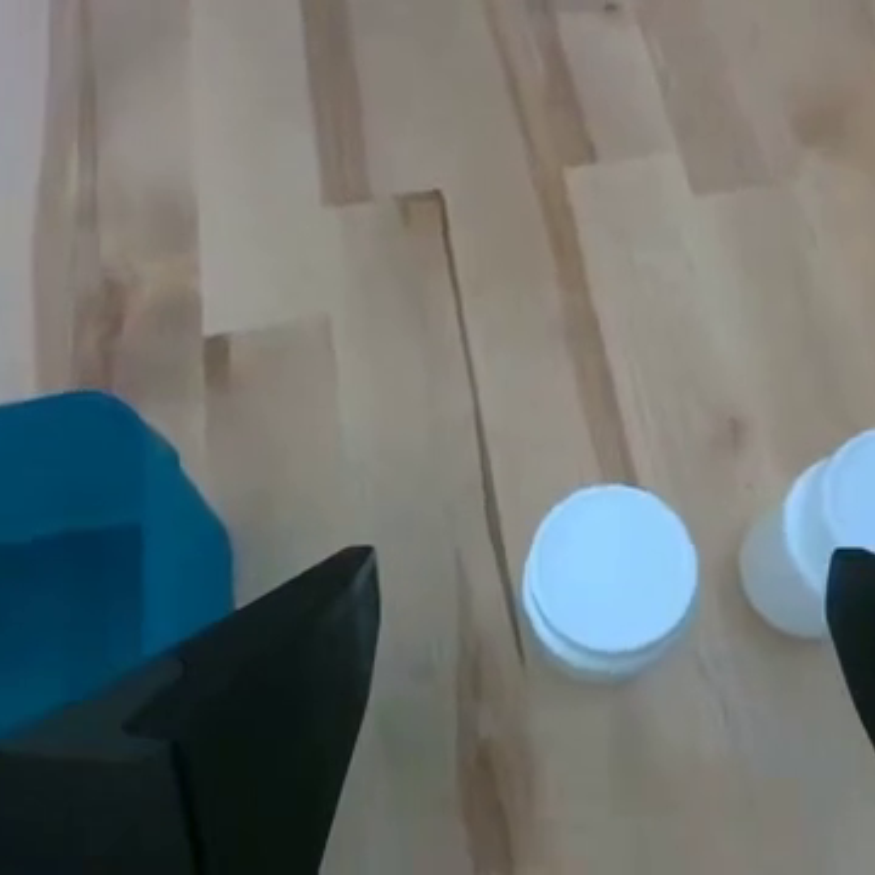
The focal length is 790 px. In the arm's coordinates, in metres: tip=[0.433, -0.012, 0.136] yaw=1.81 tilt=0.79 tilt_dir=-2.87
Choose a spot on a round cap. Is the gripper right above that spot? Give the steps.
Round cap: at (613, 555)
Going straight down, the gripper lands at: (595, 666)
Offset right in the image ≈ 0.004 m
Offset up in the image ≈ 0.022 m
Image right, in the arm's axes = (cos(yaw), sin(yaw)) = (cos(1.81), sin(1.81)) = (-0.237, 0.972)
Image up, in the arm's axes = (-sin(yaw), cos(yaw)) = (-0.972, -0.237)
Move = offset right × image right + offset up × image up = 0.004 × (-0.237, 0.972) + 0.022 × (-0.972, -0.237) = (-0.022, -0.001) m
Target = tip + move = (0.433, -0.012) + (-0.022, -0.001) = (0.411, -0.013) m
Length of the move = √((-0.022)² + (-0.001)²) = 0.022 m
Lined up (within 0.02 m)? 0.022 ≥ 0.02, so no
